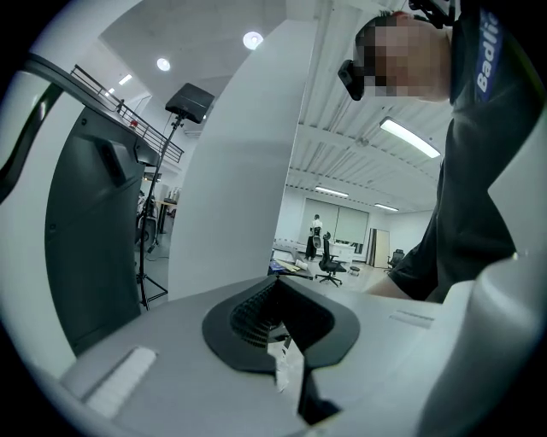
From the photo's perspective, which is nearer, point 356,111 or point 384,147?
point 356,111

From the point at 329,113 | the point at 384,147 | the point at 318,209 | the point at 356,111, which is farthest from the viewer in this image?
the point at 318,209

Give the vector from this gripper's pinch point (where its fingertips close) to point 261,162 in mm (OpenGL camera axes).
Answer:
(-37, 164, -150)

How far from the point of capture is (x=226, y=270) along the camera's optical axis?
0.251m

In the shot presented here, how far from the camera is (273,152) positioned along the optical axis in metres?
0.261

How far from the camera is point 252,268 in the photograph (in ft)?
0.820

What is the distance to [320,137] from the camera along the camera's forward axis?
1958mm

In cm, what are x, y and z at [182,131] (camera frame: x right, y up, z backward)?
(-491.1, 441.1, -527.2)

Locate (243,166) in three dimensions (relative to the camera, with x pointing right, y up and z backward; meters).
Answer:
(-0.068, 0.102, -0.261)

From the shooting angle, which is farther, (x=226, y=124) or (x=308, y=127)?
(x=308, y=127)

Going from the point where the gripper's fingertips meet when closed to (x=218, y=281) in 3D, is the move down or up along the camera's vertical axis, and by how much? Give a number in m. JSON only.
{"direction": "down", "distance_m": 0.093}

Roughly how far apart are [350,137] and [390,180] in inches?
77.11

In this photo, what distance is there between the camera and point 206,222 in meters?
0.258

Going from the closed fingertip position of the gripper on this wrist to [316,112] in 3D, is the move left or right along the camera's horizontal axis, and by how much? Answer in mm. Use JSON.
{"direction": "right", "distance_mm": 624}

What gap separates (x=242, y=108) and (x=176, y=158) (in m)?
7.805

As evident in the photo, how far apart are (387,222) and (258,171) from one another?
5.673 m

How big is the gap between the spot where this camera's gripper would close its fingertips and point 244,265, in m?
0.166

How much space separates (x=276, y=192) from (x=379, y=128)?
2399 millimetres

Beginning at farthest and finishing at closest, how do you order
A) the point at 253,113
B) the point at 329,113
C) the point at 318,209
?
the point at 318,209, the point at 329,113, the point at 253,113

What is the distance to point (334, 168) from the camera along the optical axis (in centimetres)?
317.6

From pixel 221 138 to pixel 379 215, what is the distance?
5519 mm

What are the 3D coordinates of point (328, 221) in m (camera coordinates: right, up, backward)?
(1.908, -0.243, -4.394)

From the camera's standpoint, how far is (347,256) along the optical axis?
4.215m

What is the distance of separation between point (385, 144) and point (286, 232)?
3861 mm

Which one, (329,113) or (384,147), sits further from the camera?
(384,147)

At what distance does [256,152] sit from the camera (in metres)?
0.262

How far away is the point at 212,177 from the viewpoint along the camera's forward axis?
0.262m
